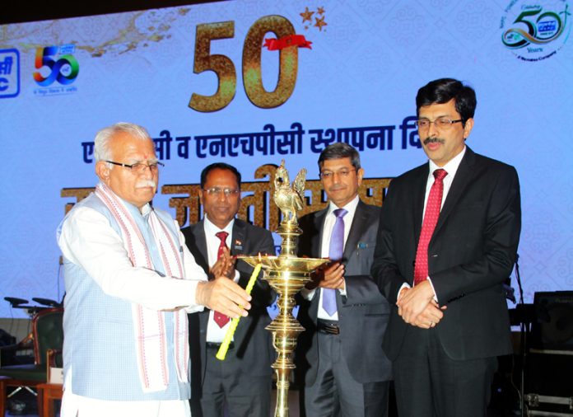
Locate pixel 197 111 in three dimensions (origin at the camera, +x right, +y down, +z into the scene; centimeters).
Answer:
(-82, -89, 648)

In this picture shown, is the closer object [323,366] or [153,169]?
[153,169]

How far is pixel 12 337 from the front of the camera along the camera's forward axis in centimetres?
651

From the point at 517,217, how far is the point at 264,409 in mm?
1515

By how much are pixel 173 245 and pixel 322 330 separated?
1119 mm

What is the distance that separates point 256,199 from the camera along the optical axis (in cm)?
630

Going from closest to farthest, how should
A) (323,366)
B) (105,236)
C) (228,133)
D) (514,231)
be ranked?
(105,236)
(514,231)
(323,366)
(228,133)

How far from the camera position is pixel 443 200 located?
2.58m

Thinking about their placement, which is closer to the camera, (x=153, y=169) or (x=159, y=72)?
(x=153, y=169)

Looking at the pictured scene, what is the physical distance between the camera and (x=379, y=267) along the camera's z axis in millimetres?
2740

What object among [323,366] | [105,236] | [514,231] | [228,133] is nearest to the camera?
[105,236]

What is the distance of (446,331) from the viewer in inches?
95.7

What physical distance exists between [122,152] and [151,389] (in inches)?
28.7

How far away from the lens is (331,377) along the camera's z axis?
318 cm

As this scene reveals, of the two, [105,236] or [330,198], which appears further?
[330,198]

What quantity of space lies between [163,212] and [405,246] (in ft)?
2.98

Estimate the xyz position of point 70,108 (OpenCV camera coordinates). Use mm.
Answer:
(-2122, -982, 6883)

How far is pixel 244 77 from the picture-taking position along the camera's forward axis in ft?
20.8

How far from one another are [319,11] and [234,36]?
2.81 feet

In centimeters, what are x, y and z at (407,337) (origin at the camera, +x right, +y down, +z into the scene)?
(44, 47, 254)

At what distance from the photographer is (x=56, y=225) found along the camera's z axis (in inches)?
270

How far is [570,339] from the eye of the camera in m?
4.65

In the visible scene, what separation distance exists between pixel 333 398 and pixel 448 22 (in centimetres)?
348
